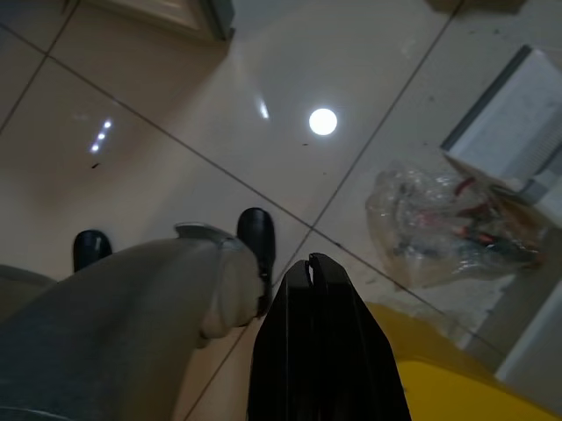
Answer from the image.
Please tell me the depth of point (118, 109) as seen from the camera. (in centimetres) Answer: Estimated at 64.5 cm.
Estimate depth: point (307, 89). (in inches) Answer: The camera is 24.9 in from point (307, 89).
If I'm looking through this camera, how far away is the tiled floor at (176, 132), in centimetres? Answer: Close to 64.3 cm.
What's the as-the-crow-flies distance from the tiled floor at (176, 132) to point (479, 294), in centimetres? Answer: Somewhere around 61.7 cm.
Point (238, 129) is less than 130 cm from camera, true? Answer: yep
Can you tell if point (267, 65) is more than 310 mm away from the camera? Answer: yep
